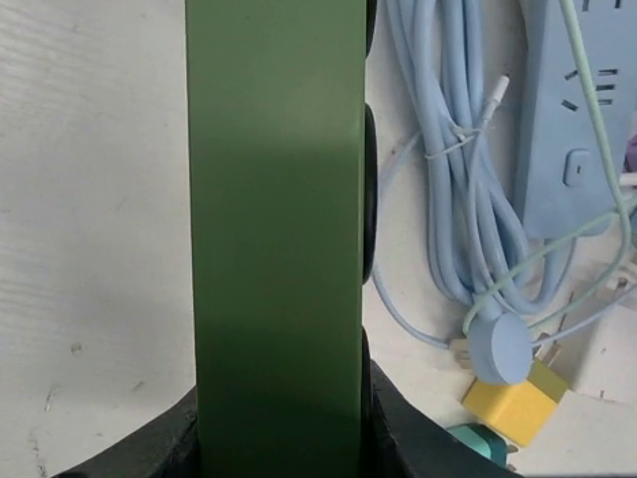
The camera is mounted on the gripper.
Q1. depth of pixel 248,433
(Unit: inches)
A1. 3.4 in

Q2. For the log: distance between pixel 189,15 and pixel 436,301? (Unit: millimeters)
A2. 222 mm

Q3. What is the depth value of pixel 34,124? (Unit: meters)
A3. 0.200 m

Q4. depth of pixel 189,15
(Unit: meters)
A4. 0.081 m

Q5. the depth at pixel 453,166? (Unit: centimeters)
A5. 24.1 cm

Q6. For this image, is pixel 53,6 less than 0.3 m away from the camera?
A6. yes

